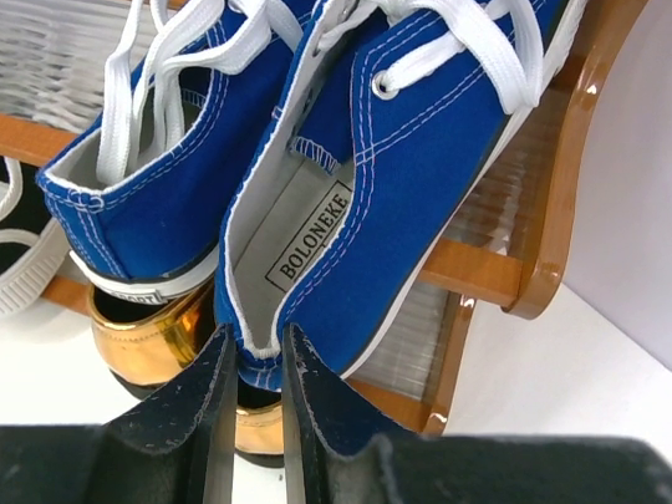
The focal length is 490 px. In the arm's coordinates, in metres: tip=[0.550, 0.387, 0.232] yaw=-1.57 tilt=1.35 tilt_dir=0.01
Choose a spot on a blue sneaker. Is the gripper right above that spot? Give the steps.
Blue sneaker: pixel (413, 82)
Spot straight below the gripper: (261, 332)
Error right in the image: about 0.049 m
Error up in the image: about 0.074 m
Image right, in the arm's axes = (cos(yaw), sin(yaw)) = (cos(-1.57), sin(-1.57)) = (0.001, -1.000)
Image up, in the arm's axes = (-sin(yaw), cos(yaw)) = (1.000, 0.001)
Move = error right * image right + error up * image up = 0.049 * (0.001, -1.000) + 0.074 * (1.000, 0.001) = (0.074, -0.049) m
Target = tip + move = (0.550, 0.387) + (0.074, -0.049) = (0.624, 0.338) m
Length of the move = sqrt(0.074^2 + (-0.049)^2) = 0.089 m
Lined up (within 0.02 m)? 0.089 >= 0.02, so no
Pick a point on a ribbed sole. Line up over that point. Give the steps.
Ribbed sole: pixel (18, 288)
Spot straight below the gripper: (261, 332)
Error right in the image: about -0.172 m
Error up in the image: about 0.087 m
Image right, in the arm's axes = (cos(yaw), sin(yaw)) = (cos(-1.57), sin(-1.57)) = (0.001, -1.000)
Image up, in the arm's axes = (-sin(yaw), cos(yaw)) = (1.000, 0.001)
Move = error right * image right + error up * image up = -0.172 * (0.001, -1.000) + 0.087 * (1.000, 0.001) = (0.087, 0.172) m
Target = tip + move = (0.550, 0.387) + (0.087, 0.172) = (0.637, 0.559) m
Length of the move = sqrt(0.087^2 + 0.172^2) = 0.193 m
Lined up to begin with (within 0.02 m)? 0.193 >= 0.02, so no
